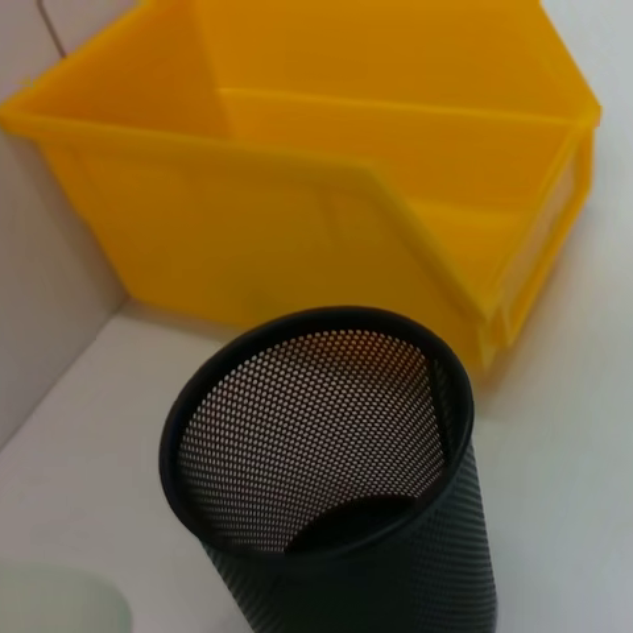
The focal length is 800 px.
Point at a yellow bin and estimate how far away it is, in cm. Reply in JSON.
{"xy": [343, 198], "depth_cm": 27.2}
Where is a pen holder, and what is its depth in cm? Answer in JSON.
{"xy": [330, 489], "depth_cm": 28.7}
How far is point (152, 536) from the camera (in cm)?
31.7
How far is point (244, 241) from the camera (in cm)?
32.4
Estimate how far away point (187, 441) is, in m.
0.222
